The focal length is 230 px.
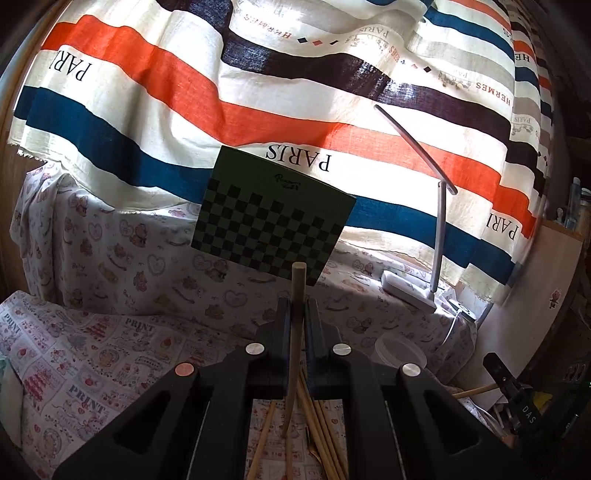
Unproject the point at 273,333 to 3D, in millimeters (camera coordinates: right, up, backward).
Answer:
(-8, -35, -86)

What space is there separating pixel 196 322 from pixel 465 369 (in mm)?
678

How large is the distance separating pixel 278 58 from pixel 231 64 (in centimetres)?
7.4

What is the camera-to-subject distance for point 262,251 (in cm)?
28.1

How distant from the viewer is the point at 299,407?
0.26m

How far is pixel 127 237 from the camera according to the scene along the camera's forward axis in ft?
0.89

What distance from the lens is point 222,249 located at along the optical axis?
0.28 m

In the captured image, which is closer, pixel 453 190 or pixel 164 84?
pixel 164 84

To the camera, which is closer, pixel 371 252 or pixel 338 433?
pixel 338 433

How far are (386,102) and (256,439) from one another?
59.2 centimetres

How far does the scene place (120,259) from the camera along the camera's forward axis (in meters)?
0.28

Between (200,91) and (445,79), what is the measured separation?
469 mm

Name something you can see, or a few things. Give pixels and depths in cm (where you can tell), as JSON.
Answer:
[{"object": "printed table", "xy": [92, 369]}, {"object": "wooden stick", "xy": [296, 295], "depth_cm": 11.5}]

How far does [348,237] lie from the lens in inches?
17.43

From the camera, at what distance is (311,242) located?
0.28 m

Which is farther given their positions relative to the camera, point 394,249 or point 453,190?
point 394,249

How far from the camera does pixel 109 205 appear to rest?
24.8 cm

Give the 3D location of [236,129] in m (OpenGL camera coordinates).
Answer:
(-0.084, 0.170, -0.291)
